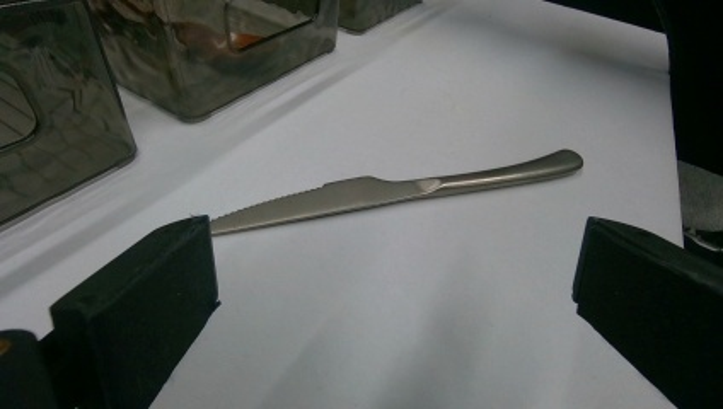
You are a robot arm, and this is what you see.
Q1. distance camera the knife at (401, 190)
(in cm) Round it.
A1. 19 centimeters

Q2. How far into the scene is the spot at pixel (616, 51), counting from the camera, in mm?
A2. 387 millimeters

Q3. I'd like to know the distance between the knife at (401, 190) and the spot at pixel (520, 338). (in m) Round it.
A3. 0.09 meters

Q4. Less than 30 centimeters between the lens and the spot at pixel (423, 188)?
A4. yes

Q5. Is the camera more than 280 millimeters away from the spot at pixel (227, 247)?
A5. no

